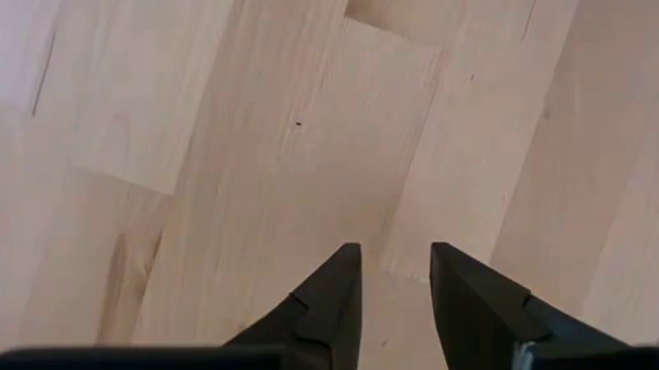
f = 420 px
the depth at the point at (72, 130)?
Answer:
approx. 187 mm
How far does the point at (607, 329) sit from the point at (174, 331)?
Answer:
approx. 195 mm
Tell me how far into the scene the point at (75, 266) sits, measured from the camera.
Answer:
approx. 189 mm
